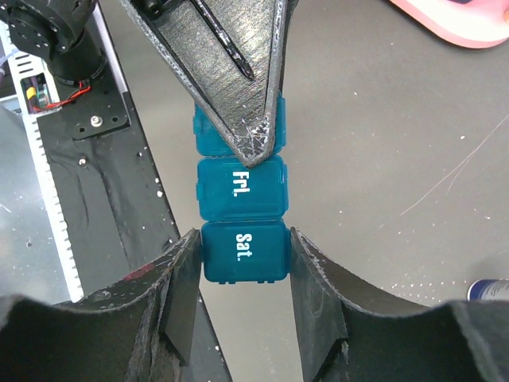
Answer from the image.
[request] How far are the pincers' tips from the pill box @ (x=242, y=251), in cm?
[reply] 1.0 centimetres
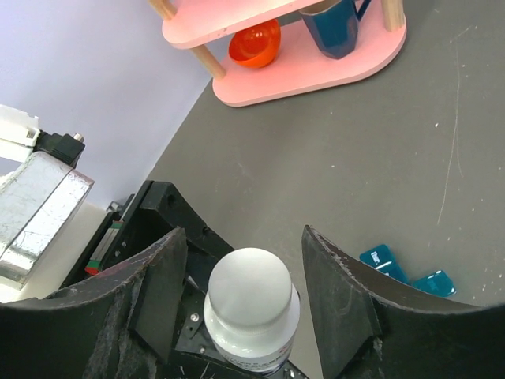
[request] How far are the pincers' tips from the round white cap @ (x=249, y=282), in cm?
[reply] 2.2 centimetres
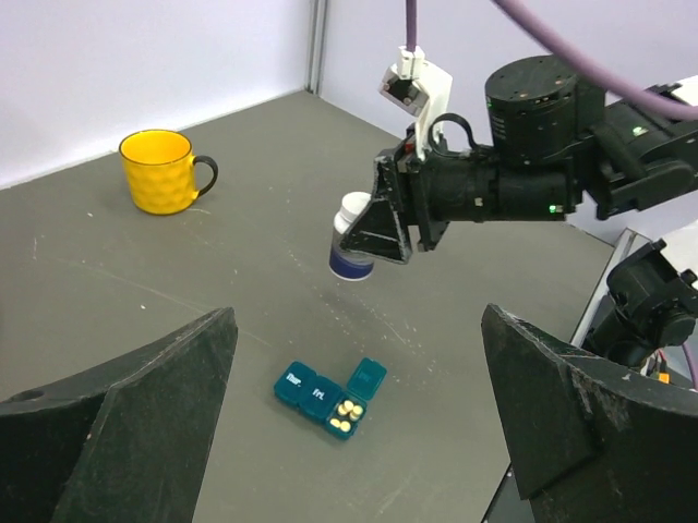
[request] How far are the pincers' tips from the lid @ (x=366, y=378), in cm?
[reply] 29.7 centimetres
